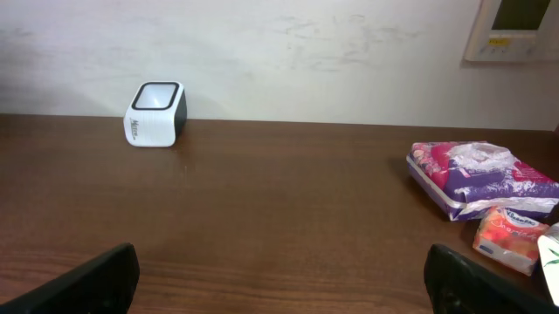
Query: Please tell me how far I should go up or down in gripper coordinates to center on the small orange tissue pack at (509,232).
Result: down: 13.2 centimeters
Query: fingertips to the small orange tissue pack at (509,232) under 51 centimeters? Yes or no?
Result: yes
